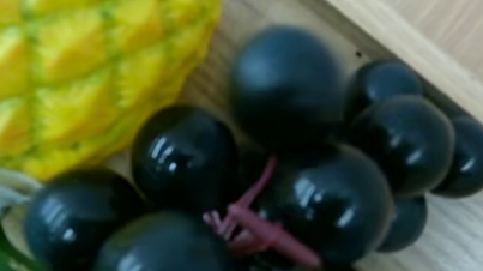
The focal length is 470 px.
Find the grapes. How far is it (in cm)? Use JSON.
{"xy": [327, 198], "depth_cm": 7.8}
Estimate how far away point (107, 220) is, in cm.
8.4
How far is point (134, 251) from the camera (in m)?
0.07
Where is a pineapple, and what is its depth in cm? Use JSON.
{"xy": [52, 5], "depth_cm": 7.7}
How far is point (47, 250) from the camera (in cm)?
8.2
